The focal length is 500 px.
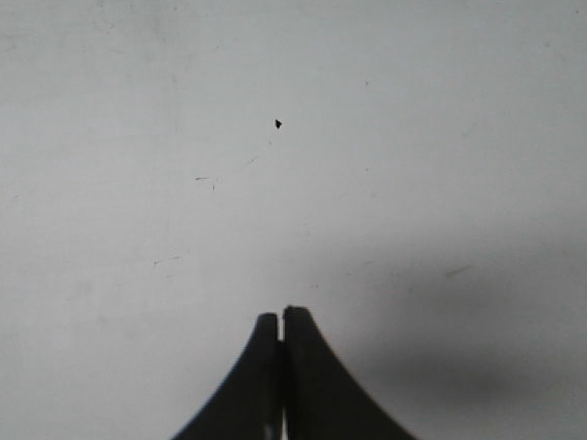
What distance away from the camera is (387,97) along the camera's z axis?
312 millimetres

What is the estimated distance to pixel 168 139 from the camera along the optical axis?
304 millimetres

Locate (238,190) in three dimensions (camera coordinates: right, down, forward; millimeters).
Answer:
(-33, -18, 303)

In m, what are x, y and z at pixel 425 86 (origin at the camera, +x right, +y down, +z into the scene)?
(0.082, -0.083, 0.315)

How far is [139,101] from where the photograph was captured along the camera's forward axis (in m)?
0.305

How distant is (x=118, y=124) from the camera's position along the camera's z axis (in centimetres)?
30.3

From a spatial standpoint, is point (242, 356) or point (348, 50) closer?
point (242, 356)

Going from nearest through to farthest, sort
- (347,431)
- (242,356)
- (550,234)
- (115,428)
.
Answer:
(347,431) < (242,356) < (115,428) < (550,234)

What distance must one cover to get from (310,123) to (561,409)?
0.223m

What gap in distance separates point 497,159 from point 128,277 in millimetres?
233

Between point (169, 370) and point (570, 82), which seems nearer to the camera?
point (169, 370)

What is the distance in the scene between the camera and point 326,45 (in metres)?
0.311

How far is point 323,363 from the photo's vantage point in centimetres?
8.9

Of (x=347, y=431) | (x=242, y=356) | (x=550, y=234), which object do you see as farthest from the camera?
(x=550, y=234)

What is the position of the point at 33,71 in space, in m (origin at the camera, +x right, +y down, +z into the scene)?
(-0.158, -0.090, 0.303)

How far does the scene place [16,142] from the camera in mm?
299

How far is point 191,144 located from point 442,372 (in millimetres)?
200

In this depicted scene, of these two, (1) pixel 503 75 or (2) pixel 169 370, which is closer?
(2) pixel 169 370

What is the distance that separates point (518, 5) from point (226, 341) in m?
0.275

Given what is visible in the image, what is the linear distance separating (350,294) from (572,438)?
0.494ft

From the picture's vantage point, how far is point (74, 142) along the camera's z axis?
30.1cm

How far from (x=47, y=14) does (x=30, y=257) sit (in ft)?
0.487

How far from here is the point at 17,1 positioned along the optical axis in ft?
1.004
